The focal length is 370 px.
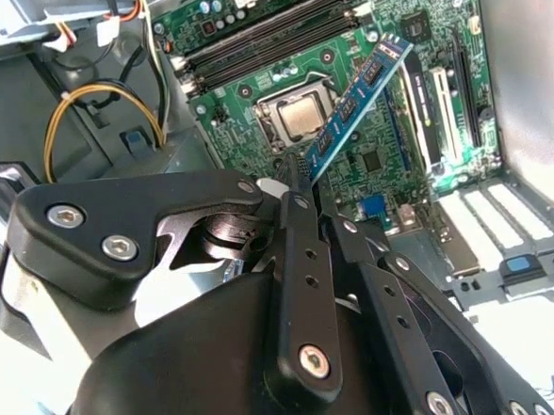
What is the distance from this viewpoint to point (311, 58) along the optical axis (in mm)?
309

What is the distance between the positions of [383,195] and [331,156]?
0.762 feet

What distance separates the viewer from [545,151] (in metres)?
0.276

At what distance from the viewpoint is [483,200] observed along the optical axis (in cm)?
33.8

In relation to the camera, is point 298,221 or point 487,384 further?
point 298,221

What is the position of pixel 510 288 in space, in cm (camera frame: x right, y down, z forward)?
(15.5, 5.4, 24.8)

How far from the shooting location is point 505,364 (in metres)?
0.092

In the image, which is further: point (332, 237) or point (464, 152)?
point (464, 152)

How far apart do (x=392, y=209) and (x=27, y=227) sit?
0.339 meters

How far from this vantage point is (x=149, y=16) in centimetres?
29.9

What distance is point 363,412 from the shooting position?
6.9 centimetres

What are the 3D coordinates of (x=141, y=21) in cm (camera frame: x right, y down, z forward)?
(-10.7, -14.8, 29.1)

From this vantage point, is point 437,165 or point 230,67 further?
point 230,67

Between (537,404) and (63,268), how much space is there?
10.6 cm

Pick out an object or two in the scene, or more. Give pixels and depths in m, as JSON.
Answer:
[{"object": "ram", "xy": [359, 101], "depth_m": 0.155}, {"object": "CPU socket", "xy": [299, 118], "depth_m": 0.330}]

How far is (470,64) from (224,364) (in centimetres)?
32.6

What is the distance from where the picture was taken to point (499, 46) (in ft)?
0.924

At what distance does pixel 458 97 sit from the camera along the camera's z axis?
12.51 inches
